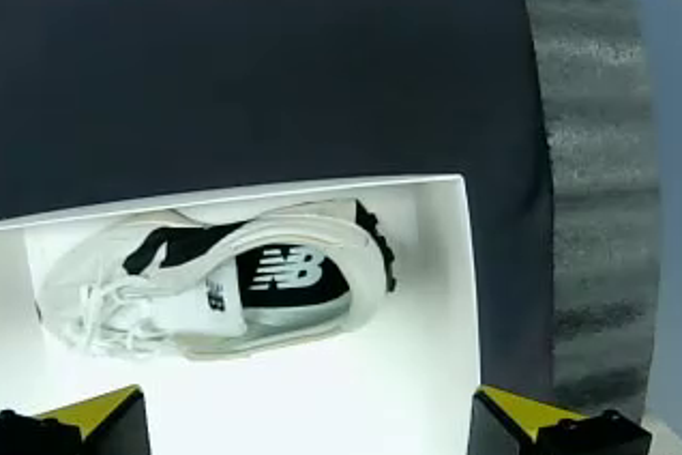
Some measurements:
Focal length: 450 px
- the shoe @ (166, 282) width, estimated: 88 mm
